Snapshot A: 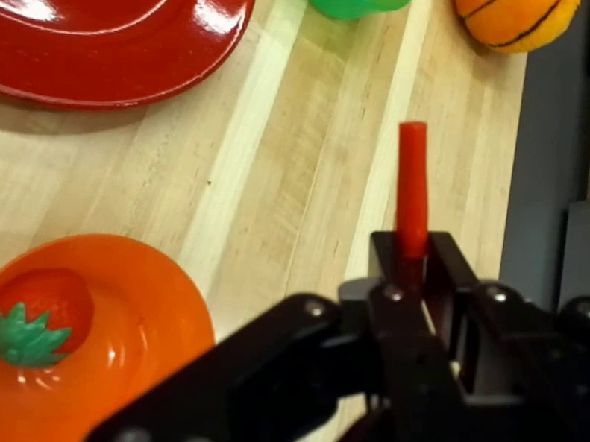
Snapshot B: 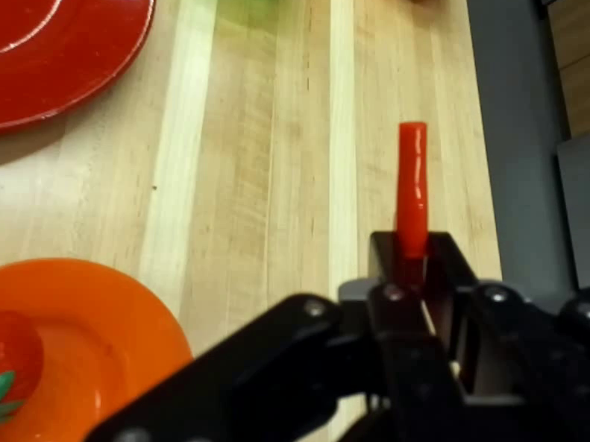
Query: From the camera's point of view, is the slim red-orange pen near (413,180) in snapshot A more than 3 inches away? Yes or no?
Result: Yes
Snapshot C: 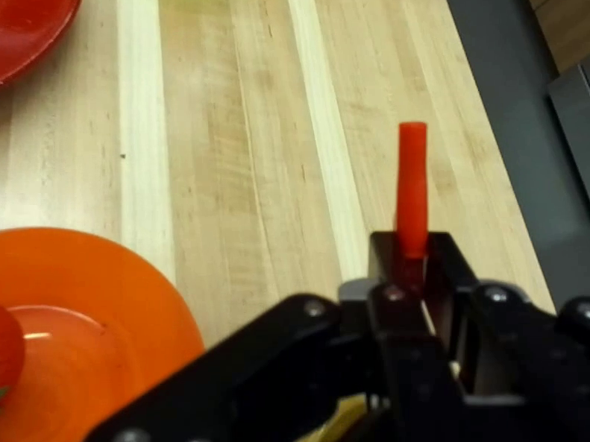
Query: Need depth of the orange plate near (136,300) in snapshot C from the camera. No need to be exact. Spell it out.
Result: Nine inches
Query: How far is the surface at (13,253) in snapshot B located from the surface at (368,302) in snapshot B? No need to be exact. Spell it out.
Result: Eight inches
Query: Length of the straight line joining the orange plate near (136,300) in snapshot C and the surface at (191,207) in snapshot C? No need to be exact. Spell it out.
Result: Three inches
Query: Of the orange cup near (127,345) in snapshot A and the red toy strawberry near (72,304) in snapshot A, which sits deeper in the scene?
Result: The orange cup
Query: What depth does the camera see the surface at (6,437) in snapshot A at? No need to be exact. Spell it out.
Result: Ten inches
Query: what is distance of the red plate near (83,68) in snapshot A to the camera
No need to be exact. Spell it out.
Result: Eleven inches
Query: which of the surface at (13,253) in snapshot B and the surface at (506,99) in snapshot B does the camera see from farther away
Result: The surface at (506,99) in snapshot B
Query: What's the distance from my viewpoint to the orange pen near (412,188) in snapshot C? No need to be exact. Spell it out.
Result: Six inches
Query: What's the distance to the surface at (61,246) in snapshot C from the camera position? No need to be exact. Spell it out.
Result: Nine inches
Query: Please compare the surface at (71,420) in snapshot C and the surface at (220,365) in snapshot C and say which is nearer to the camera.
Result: The surface at (220,365) in snapshot C
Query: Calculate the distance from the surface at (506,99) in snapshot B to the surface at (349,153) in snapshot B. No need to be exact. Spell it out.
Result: Eighty-two inches
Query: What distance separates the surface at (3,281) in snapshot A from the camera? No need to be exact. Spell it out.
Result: Nine inches
